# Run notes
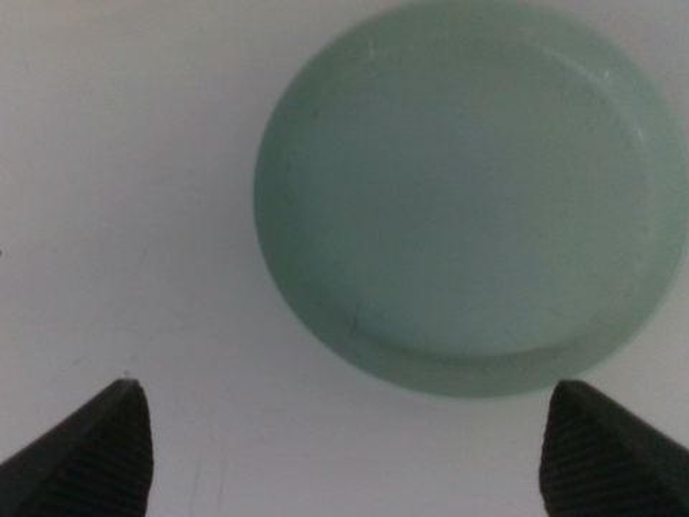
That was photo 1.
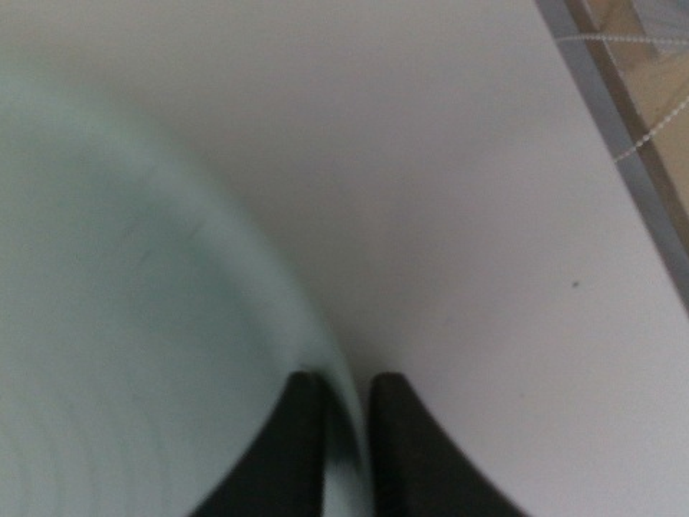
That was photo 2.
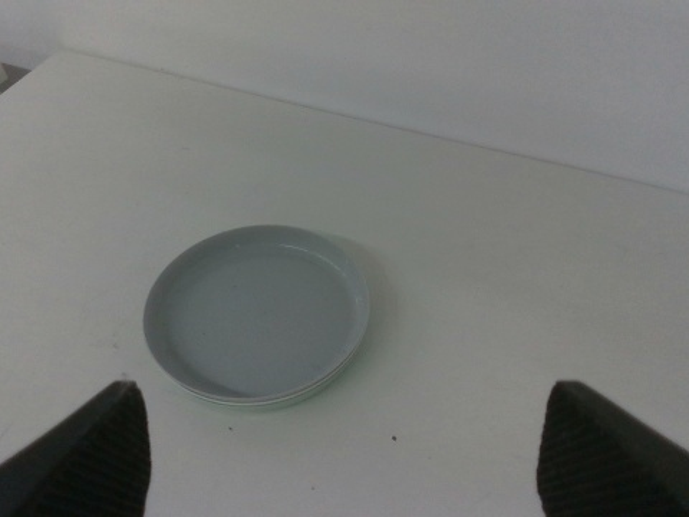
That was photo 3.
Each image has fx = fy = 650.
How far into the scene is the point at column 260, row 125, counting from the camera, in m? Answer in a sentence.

The distance from the camera to the point at column 260, row 125 is 0.723 meters.

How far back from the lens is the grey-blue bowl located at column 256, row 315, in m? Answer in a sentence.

Along the camera's viewing axis, the grey-blue bowl located at column 256, row 315 is 0.551 meters out.

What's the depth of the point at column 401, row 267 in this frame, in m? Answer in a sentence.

Looking through the camera, the point at column 401, row 267 is about 0.588 meters away.

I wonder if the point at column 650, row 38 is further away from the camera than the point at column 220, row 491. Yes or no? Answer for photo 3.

Yes.

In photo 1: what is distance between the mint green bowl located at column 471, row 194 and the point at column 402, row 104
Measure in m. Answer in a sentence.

As the crow flies, the mint green bowl located at column 471, row 194 to the point at column 402, row 104 is 0.055 meters.

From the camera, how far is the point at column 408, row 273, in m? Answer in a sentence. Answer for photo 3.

The camera sees the point at column 408, row 273 at a depth of 0.583 meters.

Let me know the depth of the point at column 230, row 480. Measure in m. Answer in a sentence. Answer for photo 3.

The distance from the camera to the point at column 230, row 480 is 0.461 meters.

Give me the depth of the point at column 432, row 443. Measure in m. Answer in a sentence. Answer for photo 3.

From the look of it, the point at column 432, row 443 is 0.478 meters from the camera.

